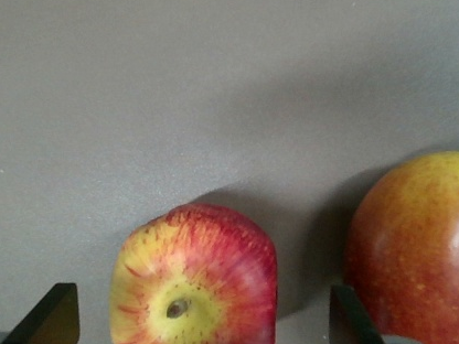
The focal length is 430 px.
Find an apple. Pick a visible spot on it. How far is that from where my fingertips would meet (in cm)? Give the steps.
Where the fingertips would meet: pixel (203, 308), depth ≈ 16.4 cm
Apple: pixel (194, 275), depth ≈ 15.2 cm
Forward = object depth − fingertip depth = 15.2 − 16.4 = -1.2 cm
Right of the fingertips ≈ -0.3 cm
Down from the fingertips ≈ -1.6 cm
Distance = √(forward² + right² + down²) = √((-1.2)² + (-0.3)² + (-1.6)²) = 2.0 cm
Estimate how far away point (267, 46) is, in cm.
21.1
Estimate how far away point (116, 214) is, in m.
0.220
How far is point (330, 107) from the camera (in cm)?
20.7
